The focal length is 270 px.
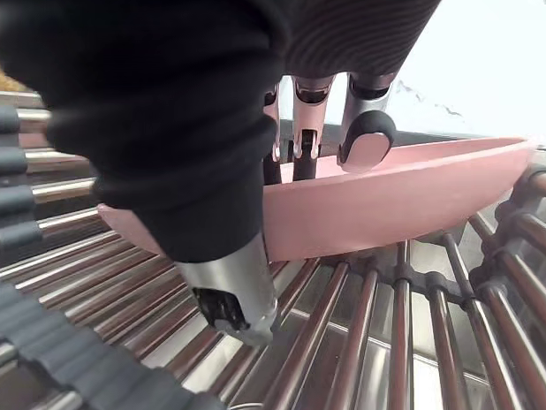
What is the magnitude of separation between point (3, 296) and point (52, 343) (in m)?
0.061

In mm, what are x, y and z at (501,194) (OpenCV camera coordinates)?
(78, -3, 93)

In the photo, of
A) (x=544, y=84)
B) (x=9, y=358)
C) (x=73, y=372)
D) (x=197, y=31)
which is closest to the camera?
(x=197, y=31)

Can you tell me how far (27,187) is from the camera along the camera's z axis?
5.99 inches

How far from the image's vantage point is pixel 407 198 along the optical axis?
0.281 ft

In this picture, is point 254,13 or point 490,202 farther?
point 490,202

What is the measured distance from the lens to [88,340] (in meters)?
0.072

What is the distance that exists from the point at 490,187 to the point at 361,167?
44mm

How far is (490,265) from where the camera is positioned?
12.6cm

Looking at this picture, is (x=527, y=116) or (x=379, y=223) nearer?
(x=379, y=223)

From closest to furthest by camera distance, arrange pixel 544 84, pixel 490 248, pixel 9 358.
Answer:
pixel 9 358, pixel 490 248, pixel 544 84

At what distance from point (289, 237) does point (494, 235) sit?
107mm

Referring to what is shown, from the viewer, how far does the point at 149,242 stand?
103mm

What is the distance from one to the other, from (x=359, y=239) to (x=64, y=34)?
0.284 feet

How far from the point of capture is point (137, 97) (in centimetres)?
4.1

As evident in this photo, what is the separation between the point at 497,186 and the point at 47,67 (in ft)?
0.393

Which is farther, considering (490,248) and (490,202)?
(490,248)

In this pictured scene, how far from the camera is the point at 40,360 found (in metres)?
0.070

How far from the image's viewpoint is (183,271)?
0.224ft

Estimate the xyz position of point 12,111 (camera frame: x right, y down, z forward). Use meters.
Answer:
(-0.146, -0.052, 0.146)

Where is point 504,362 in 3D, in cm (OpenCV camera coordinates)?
(8.3, 5.6, 9.3)

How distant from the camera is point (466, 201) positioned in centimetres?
9.1

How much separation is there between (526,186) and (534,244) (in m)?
0.033
